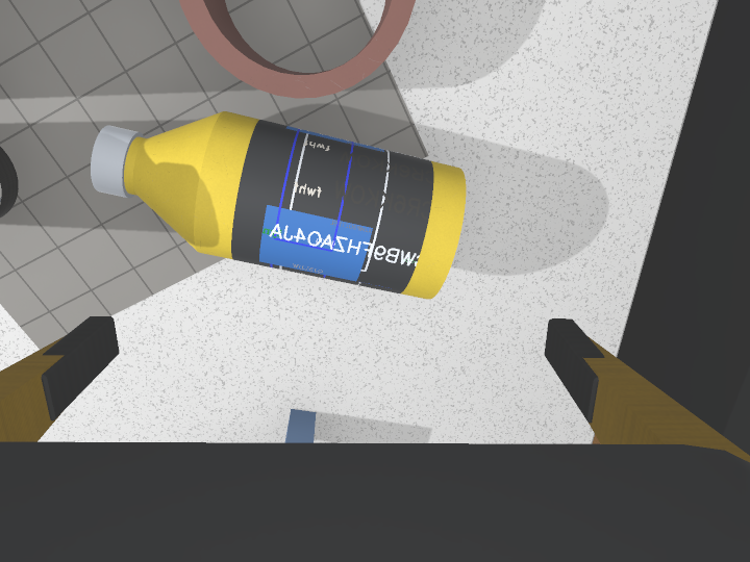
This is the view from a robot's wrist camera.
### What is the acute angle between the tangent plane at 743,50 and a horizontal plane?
90 degrees.

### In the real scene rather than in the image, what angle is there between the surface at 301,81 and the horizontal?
0 degrees.

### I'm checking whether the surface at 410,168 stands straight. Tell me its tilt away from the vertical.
24 degrees.

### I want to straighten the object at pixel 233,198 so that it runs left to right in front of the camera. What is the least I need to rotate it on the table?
14 degrees.

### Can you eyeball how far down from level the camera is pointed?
68 degrees.

